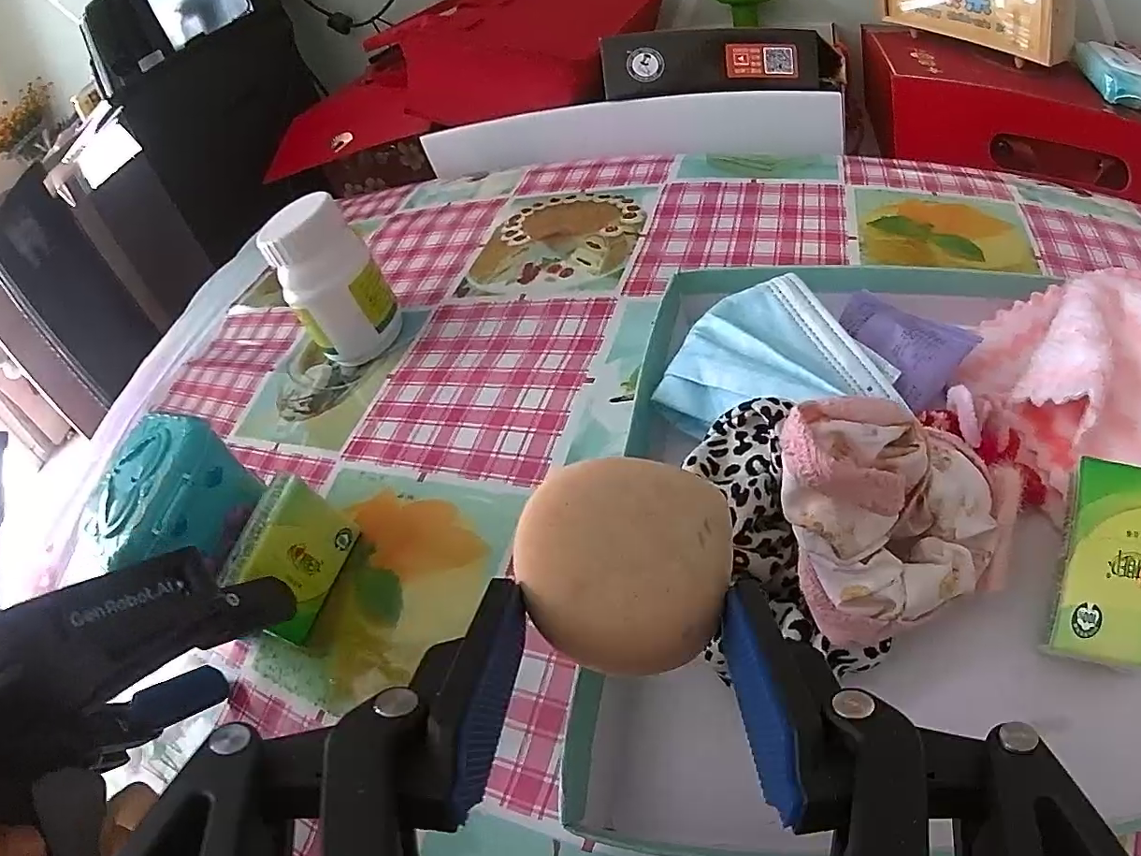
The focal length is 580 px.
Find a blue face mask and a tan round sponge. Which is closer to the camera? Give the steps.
Blue face mask: at (771, 339), depth ~ 21.4 cm
Tan round sponge: at (619, 545), depth ~ 11.2 cm
Comparison: 11.2 < 21.4
Closer: tan round sponge
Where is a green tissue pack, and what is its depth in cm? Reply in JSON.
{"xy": [292, 537], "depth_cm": 20.3}
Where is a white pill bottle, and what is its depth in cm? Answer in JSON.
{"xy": [334, 283], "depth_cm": 28.7}
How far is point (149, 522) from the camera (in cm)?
16.6
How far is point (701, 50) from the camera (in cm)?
38.6
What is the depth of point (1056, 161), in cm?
34.9
